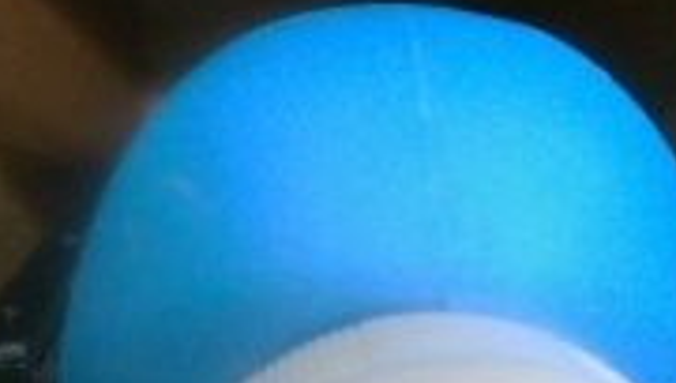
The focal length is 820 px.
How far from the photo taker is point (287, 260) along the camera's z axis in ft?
0.229

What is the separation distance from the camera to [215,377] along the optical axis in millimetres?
69

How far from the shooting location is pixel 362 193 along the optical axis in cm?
7.1

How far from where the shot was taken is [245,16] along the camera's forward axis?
22.5 cm

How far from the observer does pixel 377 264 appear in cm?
7.0

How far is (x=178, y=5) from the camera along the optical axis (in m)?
0.223

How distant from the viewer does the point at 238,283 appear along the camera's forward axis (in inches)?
2.75

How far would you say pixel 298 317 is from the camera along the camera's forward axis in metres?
0.069
